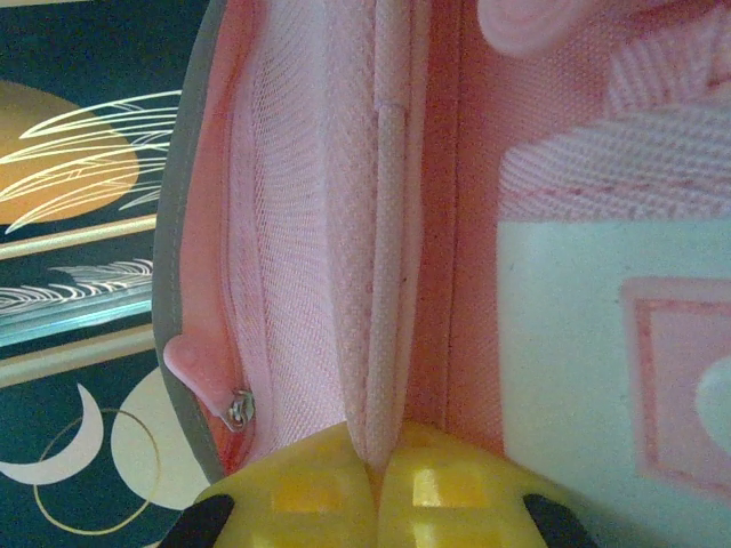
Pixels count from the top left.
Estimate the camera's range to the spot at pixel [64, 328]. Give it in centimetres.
About 76.8 centimetres.
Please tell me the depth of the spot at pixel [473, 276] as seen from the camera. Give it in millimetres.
The depth is 79 millimetres.
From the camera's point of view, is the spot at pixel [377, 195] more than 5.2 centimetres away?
yep
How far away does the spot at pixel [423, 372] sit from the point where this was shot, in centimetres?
Somewhere near 8.6 centimetres.
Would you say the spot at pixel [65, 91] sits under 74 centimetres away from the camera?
yep
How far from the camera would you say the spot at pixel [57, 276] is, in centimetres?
I'd say 64.6 centimetres.
